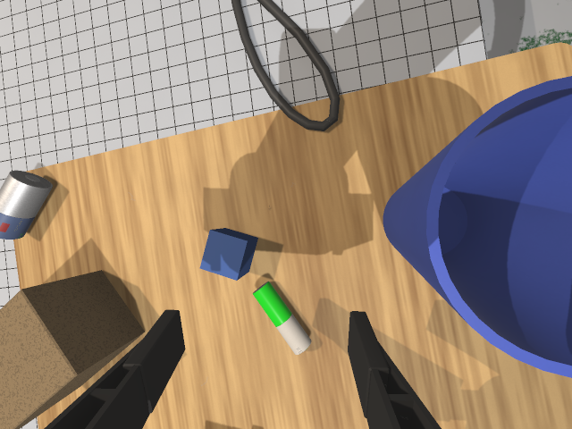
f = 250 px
Input: Depth comparison between the battery at pixel <282, 318> and the cup at pixel <500, 225>: which is farther?
a: the cup
b: the battery
Output: b
Input: closer one? the box at pixel <58, 342> / pixel <152, 196>
a: pixel <152, 196>
b: the box at pixel <58, 342>
Output: b
Input: How far do you reckon the battery at pixel <282, 318> is from the block at pixel <229, 253>?
a: 2.7 cm
b: 5.7 cm
Output: b
Input: Which is farther from the spot the photo was taken from, pixel <108, 162> or the block at pixel <229, 253>?
a: pixel <108, 162>
b: the block at pixel <229, 253>
Output: a
Input: Along the viewing direction, how far away is pixel <342, 214>?
a: 2.5 cm
b: 17.6 cm
c: 4.7 cm
d: 9.1 cm
Output: b
Input: Determine whether pixel <88, 334> or pixel <73, 17> is closer to the camera.
a: pixel <73, 17>
b: pixel <88, 334>
Output: b
